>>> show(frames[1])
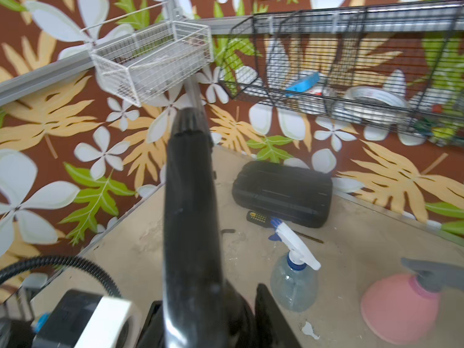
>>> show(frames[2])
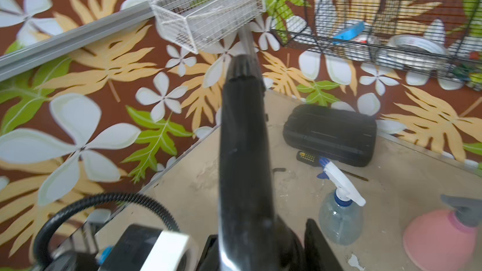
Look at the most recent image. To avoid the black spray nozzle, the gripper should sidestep left.
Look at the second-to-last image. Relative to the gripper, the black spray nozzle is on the right.
